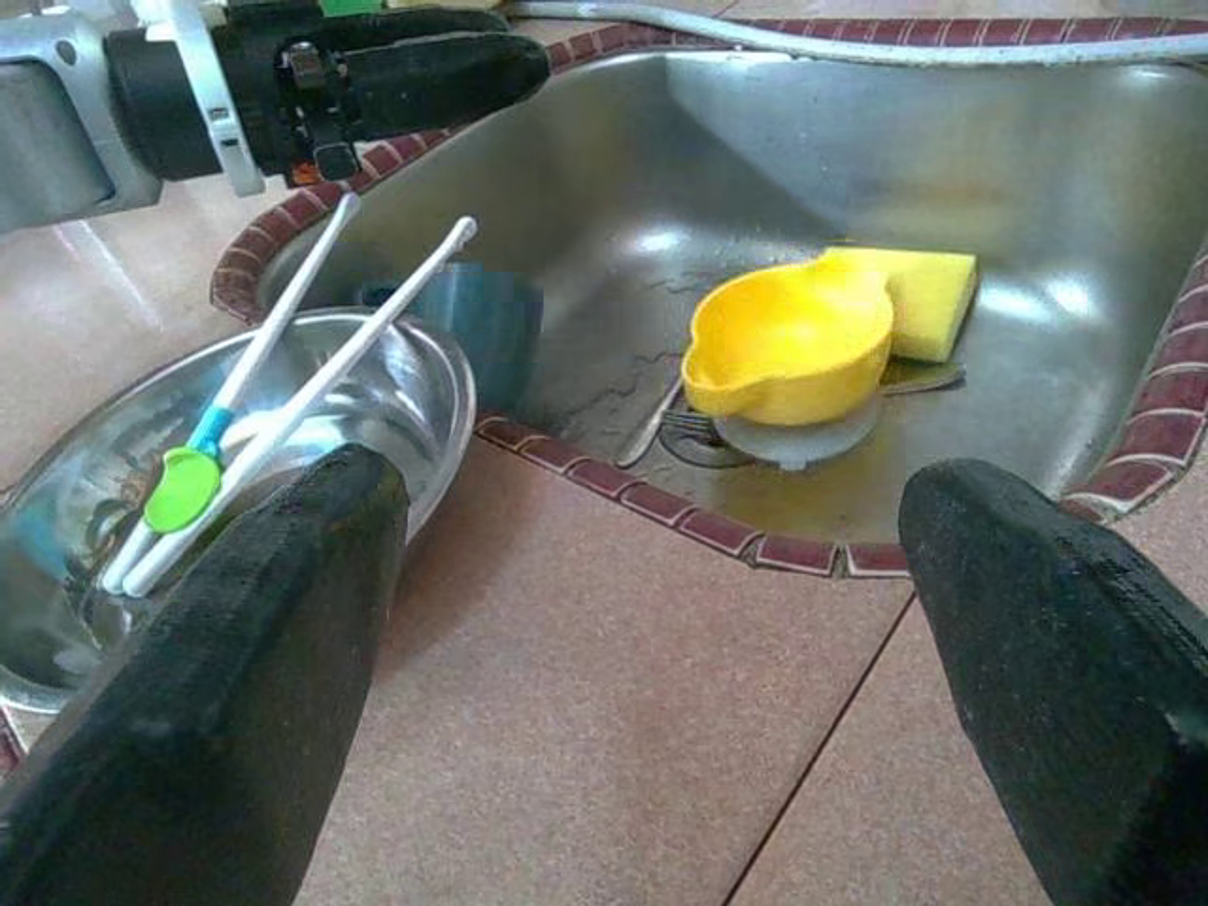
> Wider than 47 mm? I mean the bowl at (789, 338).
yes
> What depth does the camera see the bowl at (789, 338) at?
around 42.2 cm
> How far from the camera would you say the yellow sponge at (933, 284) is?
around 44.5 cm
